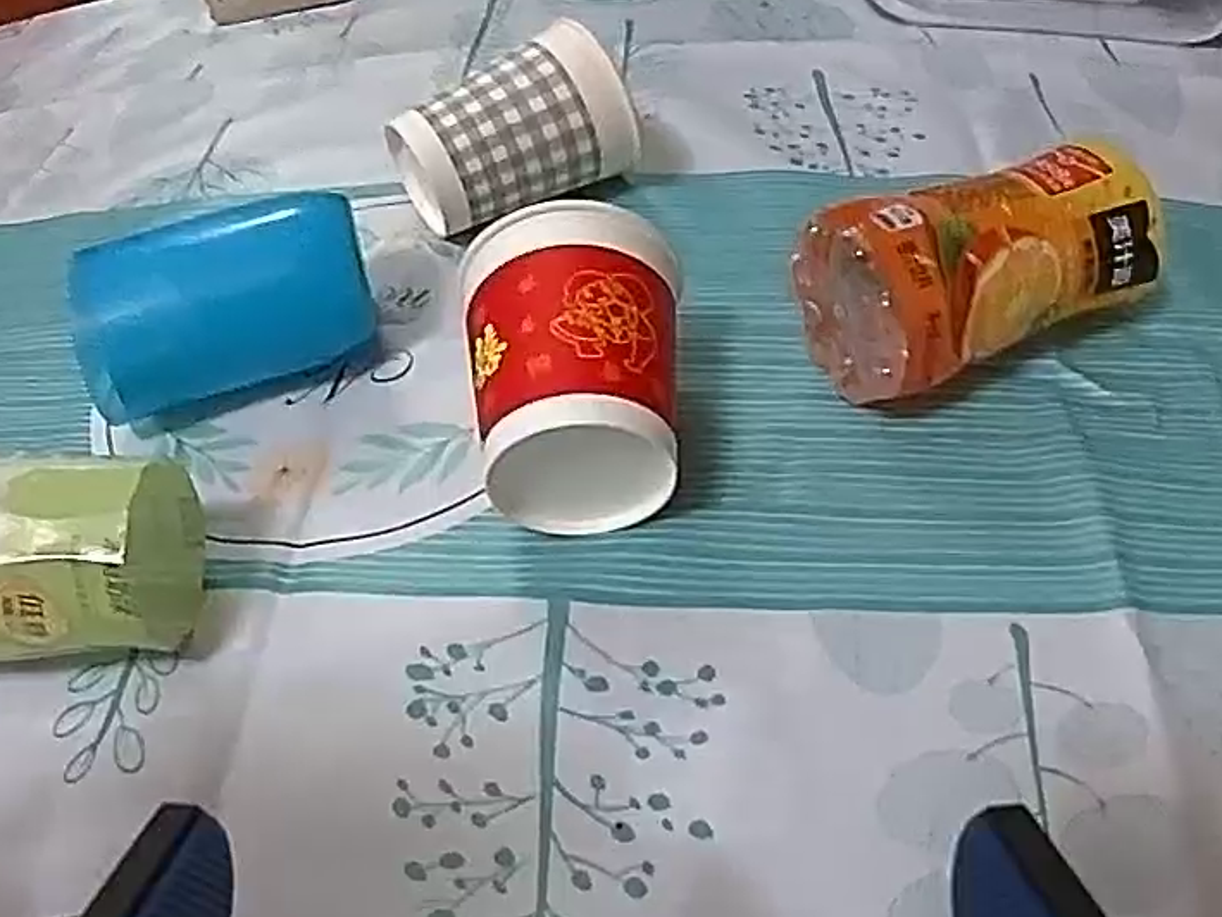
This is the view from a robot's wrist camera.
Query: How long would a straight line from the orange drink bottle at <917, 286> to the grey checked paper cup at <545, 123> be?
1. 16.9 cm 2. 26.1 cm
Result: 1
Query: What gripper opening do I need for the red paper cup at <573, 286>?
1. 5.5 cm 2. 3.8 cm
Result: 1
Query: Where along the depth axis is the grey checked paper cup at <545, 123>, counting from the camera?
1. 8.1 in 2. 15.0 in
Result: 2
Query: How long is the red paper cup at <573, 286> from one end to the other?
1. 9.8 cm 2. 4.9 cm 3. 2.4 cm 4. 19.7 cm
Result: 1
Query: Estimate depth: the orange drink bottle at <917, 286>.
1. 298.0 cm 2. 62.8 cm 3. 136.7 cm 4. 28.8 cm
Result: 4
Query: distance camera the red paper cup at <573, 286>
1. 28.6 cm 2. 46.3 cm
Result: 1
